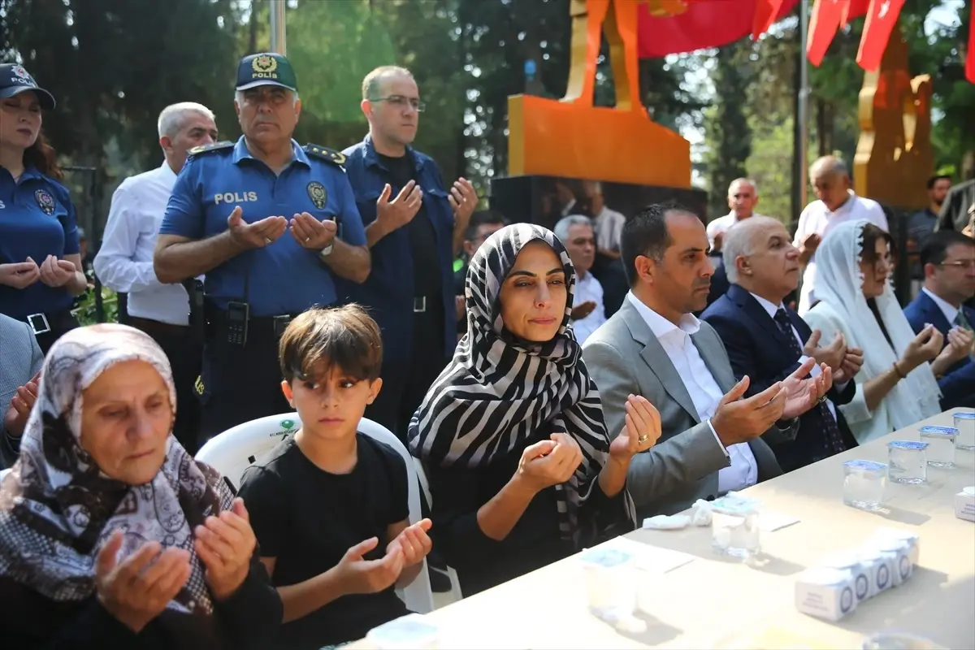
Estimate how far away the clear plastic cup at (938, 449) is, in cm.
256.2
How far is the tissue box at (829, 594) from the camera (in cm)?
142.6
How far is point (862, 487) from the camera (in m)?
2.037
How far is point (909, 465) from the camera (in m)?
2.275
